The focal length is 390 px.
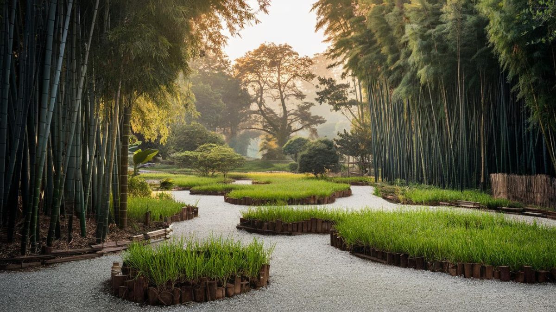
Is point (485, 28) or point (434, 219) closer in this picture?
point (434, 219)

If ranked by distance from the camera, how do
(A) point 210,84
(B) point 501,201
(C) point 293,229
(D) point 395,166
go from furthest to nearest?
(A) point 210,84 → (D) point 395,166 → (B) point 501,201 → (C) point 293,229

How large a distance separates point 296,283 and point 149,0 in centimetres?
280

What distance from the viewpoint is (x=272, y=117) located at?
27.1 metres

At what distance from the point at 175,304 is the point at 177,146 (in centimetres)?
1769

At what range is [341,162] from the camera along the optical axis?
55.8 feet

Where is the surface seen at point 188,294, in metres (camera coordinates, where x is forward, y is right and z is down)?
(2.37, -0.54, 0.83)

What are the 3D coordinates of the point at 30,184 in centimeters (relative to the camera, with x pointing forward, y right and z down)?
(339, -214, 24)

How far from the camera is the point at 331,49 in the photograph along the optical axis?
44.8ft

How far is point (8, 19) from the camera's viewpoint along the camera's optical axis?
304cm

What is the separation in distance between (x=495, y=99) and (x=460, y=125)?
30.8 inches

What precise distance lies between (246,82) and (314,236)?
2310cm

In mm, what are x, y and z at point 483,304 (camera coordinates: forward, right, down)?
(2354, 1231, 888)

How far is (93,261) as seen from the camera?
10.7 feet

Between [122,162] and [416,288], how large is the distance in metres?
3.19

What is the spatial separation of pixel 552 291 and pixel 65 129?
3.95 metres

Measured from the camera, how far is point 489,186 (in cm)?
753

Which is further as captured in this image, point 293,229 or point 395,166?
point 395,166

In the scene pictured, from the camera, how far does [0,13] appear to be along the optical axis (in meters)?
3.23

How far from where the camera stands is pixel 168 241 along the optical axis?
13.0 feet

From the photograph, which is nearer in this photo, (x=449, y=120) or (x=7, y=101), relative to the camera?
(x=7, y=101)

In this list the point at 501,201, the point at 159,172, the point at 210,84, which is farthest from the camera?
the point at 210,84

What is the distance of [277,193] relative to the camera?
719 centimetres
